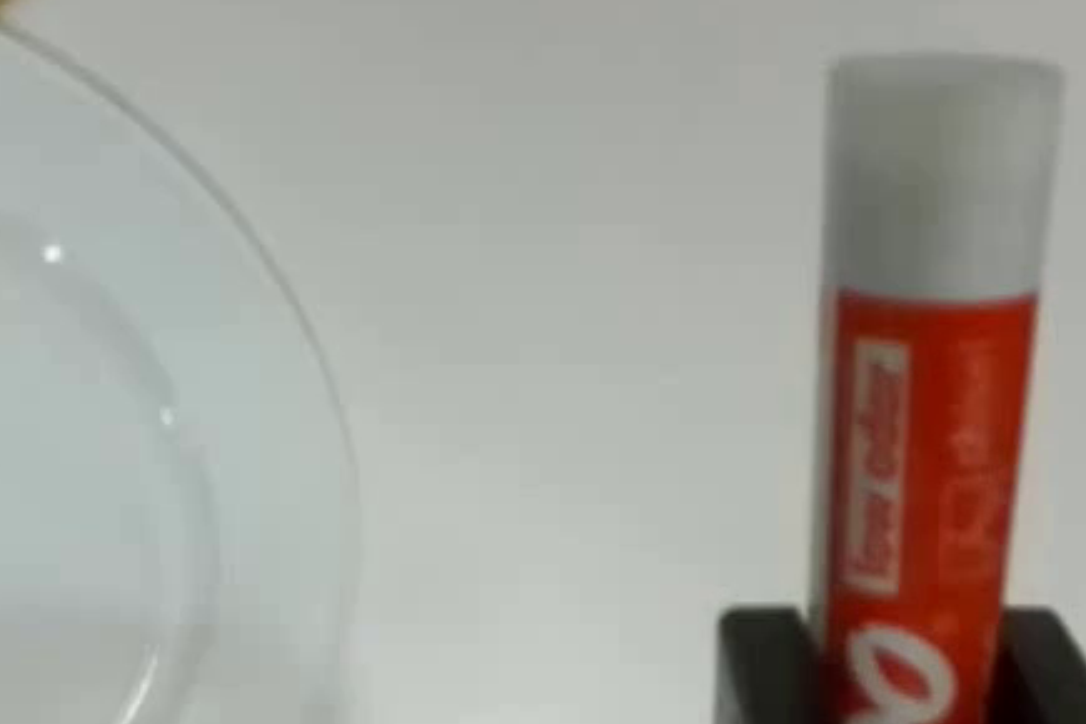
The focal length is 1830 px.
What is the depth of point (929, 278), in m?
0.140
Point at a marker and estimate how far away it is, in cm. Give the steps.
Location: (929, 460)
Edges: (823, 492), (1014, 508)
Apparent size = √((1014 − 823)² + (508 − 492)²) = 192 px
Actual size ≈ 1.5 cm
Distance from the camera = focal length × actual size ÷ apparent size = 1830 × 1.5 ÷ 192 = 14.3 cm
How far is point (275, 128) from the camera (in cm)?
28.3
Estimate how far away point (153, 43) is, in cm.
27.7
